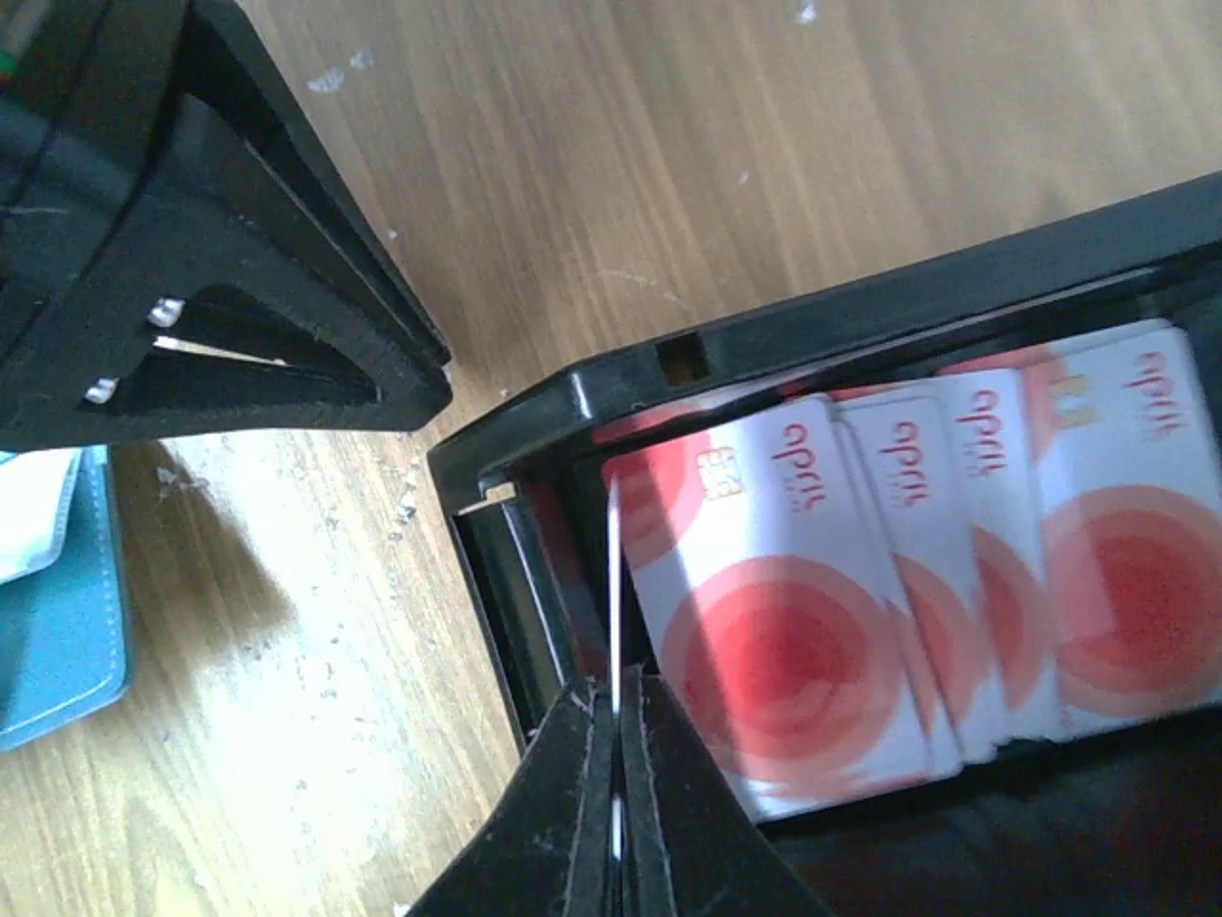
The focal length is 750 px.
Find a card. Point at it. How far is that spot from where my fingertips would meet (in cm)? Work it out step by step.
Where the fingertips would meet: pixel (617, 718), depth ≈ 9.6 cm
Card: pixel (774, 640), depth ≈ 17.3 cm
Ahead = object depth - fingertip depth = 17.3 - 9.6 = 7.7 cm
Right of the fingertips ≈ 3.7 cm
Down from the fingertips ≈ 0.9 cm
Straight-line distance = √(ahead² + right² + down²) = √(7.7² + 3.7² + 0.9²) = 8.6 cm
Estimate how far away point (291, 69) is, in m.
0.194
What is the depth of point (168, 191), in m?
0.094
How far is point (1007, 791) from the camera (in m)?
0.168
